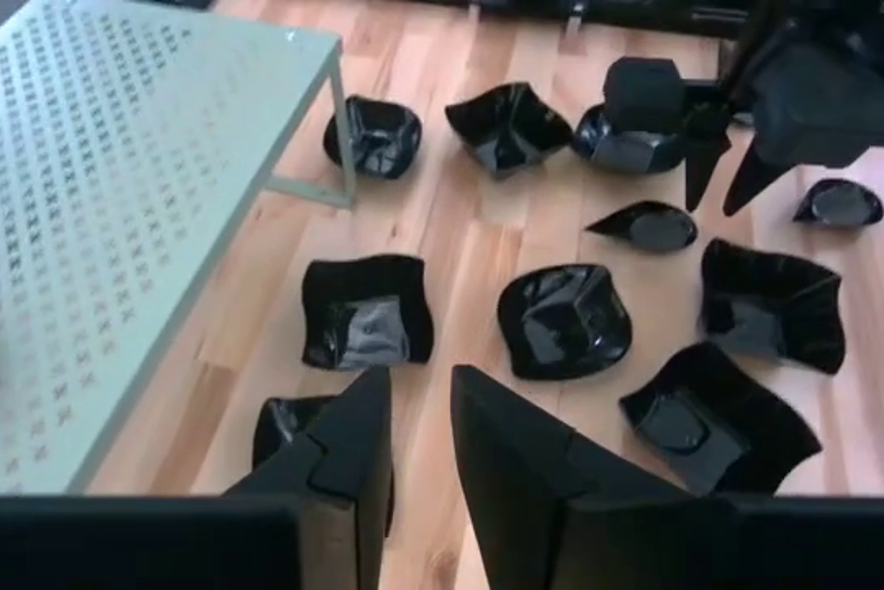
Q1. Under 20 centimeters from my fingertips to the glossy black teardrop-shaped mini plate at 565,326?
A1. No

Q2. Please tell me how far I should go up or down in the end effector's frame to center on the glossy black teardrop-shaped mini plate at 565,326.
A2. Down 8.7 centimeters

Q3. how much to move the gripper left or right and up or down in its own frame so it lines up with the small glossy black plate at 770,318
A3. Right 26.5 centimeters, then down 8.2 centimeters

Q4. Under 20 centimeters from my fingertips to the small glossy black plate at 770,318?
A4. No

